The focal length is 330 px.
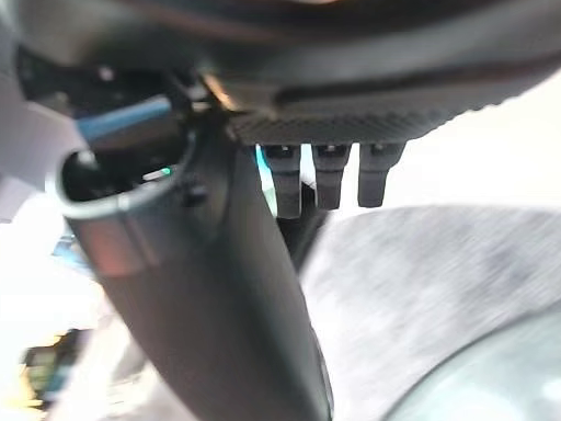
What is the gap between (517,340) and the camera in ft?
1.136

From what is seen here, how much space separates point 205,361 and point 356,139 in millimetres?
57

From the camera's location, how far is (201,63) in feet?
0.161

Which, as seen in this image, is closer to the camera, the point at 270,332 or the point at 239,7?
the point at 239,7

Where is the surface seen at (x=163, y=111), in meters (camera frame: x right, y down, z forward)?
(-0.018, -0.015, 0.054)

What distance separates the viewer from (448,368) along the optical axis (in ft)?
1.348

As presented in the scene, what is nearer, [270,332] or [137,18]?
[137,18]

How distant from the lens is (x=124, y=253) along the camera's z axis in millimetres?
52

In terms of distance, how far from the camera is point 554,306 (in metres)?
0.342

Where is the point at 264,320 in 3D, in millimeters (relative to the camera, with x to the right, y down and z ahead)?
(-3, 23, 67)

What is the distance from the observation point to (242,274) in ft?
0.200

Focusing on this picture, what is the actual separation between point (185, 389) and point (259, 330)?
23 mm

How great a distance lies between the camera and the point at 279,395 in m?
0.078

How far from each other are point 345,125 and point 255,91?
2.0cm

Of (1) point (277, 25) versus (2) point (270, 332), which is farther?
(2) point (270, 332)

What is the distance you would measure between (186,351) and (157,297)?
15mm

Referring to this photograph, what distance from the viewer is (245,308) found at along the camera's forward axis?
0.208 ft

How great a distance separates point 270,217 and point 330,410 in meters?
0.071

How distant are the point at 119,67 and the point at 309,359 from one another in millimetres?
75

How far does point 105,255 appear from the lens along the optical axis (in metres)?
0.053

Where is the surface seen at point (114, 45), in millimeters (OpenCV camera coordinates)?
(-22, -22, 48)
